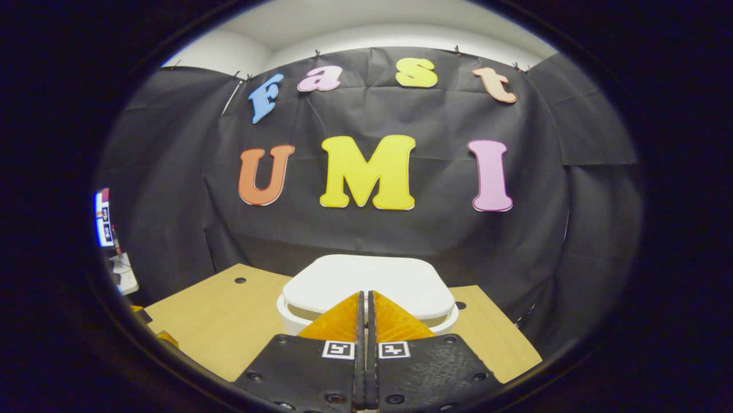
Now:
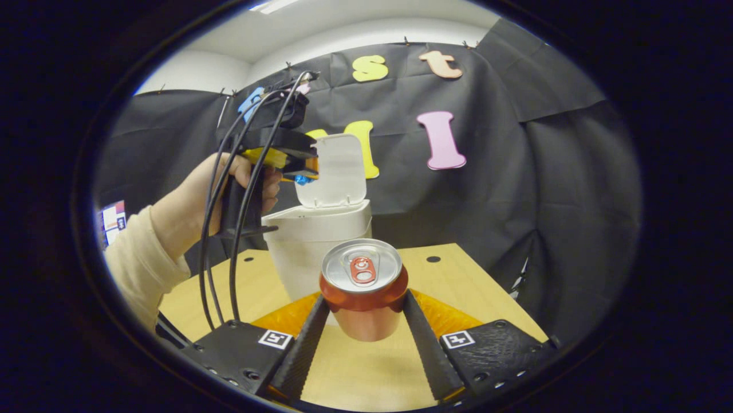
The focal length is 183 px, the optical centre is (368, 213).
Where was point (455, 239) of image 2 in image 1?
[478, 281]
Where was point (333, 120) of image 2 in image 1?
[365, 128]
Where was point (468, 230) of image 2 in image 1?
[492, 274]
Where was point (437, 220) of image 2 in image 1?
[467, 264]
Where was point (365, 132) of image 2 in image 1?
[405, 151]
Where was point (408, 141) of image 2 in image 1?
[453, 171]
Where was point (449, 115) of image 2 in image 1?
[502, 147]
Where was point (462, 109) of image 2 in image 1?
[515, 142]
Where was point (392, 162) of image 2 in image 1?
[432, 193]
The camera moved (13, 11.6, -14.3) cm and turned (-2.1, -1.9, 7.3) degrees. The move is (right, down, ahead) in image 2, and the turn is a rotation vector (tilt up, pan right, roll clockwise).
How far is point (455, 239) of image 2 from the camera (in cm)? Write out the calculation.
Same point in image 1: (478, 281)
Lens distortion: too large to triangulate
Estimated depth ≈ 74.7 cm
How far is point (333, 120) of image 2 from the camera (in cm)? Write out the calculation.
Same point in image 1: (365, 128)
Lens distortion: too large to triangulate
Estimated depth ≈ 76.9 cm
